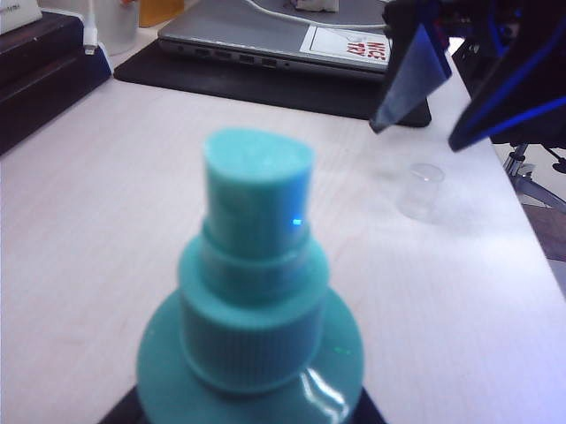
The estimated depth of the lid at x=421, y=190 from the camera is 248 mm.
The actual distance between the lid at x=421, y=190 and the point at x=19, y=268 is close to 215 mm.
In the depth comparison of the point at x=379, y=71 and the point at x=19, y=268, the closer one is the point at x=19, y=268.
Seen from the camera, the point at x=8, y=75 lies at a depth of 253 mm.
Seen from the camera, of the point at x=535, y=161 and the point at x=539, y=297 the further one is the point at x=535, y=161.
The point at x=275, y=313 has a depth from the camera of 66 mm.
